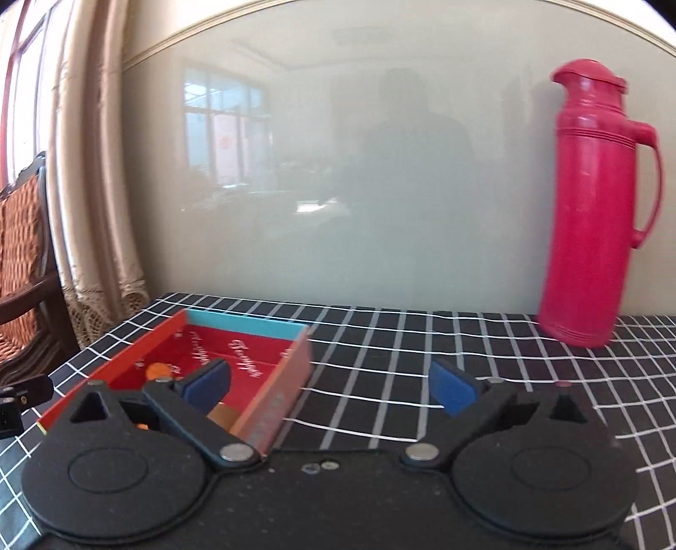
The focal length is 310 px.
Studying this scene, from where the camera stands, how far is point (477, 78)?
0.350 meters

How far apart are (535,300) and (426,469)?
1.624 ft

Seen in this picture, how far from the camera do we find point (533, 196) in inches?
15.28

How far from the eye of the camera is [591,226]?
28.5cm

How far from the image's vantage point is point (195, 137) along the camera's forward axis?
0.505 meters

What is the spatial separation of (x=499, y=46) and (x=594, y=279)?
36.1 centimetres

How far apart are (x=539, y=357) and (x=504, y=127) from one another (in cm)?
32.3

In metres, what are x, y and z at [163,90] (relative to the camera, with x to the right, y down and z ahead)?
(-0.346, -0.406, 0.483)

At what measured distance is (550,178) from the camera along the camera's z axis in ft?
1.211

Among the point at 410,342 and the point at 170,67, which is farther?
the point at 170,67

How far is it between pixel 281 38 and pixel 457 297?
52.4 centimetres

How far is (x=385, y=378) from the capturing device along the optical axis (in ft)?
1.055

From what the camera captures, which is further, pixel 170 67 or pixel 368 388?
pixel 170 67

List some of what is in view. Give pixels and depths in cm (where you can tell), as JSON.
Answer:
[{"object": "tall red thermos", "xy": [592, 203], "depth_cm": 27.6}, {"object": "orange", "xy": [157, 370]}]

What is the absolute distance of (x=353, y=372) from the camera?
33.6 centimetres

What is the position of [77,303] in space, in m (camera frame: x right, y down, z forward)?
(-0.555, 0.034, 0.523)

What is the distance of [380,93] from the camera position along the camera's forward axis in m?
0.401

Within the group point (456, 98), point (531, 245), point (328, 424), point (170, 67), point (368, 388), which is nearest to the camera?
point (328, 424)
